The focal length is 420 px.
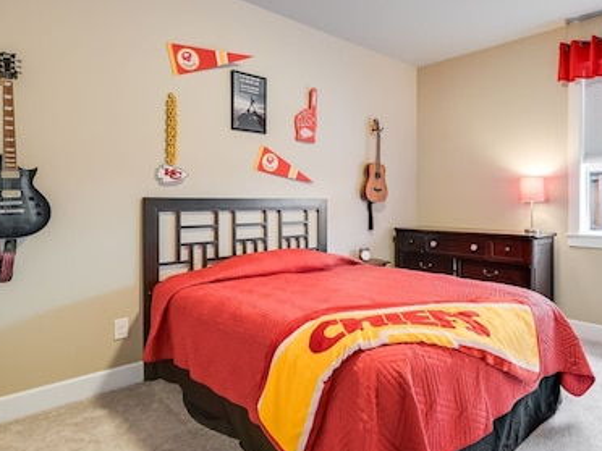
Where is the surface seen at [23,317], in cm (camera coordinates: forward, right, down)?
(253, -145, 48)

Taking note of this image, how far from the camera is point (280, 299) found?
2.12 meters

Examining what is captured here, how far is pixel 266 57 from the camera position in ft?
10.9

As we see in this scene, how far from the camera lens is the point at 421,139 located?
449 cm

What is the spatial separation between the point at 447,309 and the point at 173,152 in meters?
2.03

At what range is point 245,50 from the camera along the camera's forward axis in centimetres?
320

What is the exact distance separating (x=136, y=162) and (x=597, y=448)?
295cm

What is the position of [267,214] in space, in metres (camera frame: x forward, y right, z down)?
(3.38, -0.23, -0.10)

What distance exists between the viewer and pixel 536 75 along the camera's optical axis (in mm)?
3405

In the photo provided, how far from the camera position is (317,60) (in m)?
3.63

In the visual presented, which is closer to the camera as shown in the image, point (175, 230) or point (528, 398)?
point (528, 398)

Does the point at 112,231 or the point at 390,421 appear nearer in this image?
the point at 390,421

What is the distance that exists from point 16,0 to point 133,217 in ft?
4.29

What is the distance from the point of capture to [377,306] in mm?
1922

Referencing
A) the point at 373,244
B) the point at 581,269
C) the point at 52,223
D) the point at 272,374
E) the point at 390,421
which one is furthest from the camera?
the point at 373,244

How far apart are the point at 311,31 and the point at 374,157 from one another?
52.2 inches

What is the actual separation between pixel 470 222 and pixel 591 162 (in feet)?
4.08

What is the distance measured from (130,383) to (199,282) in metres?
0.84

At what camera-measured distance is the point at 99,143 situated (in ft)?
8.78

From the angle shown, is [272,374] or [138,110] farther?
[138,110]

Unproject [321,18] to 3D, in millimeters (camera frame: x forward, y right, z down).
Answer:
(3375, 187, -1727)

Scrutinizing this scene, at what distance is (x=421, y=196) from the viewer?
4537 mm

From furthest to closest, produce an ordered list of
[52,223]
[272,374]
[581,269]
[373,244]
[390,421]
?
[373,244] > [581,269] > [52,223] > [272,374] > [390,421]
